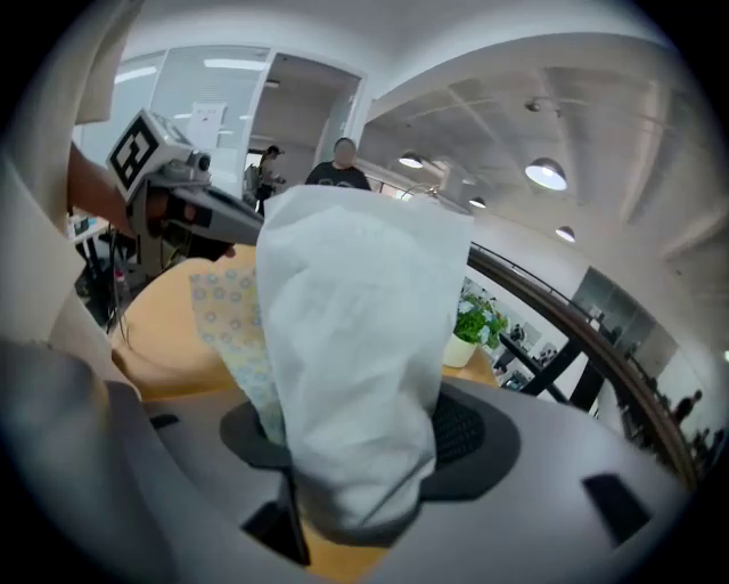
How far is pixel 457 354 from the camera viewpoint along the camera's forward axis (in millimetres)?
353

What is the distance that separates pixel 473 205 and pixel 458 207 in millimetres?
827

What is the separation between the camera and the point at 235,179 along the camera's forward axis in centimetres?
124.5

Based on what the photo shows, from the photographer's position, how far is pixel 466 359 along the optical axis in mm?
353

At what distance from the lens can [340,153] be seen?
47.45 inches

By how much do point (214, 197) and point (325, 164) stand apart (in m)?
1.574

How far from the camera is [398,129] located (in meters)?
2.989

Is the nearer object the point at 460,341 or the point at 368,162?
the point at 460,341

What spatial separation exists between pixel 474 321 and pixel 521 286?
30.7 centimetres

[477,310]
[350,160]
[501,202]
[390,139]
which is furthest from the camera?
[501,202]

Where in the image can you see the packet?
[355,343]

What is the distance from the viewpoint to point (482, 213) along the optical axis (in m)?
4.460

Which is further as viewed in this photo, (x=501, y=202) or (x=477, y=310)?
(x=501, y=202)

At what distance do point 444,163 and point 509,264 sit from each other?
313.8 centimetres

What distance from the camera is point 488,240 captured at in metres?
4.399

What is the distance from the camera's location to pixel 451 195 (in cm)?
407.7

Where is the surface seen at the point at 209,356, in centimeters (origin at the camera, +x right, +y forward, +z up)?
(-26.3, 22.1, -11.3)

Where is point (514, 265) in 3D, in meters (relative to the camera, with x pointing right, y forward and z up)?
(4.011, 3.770, 0.647)
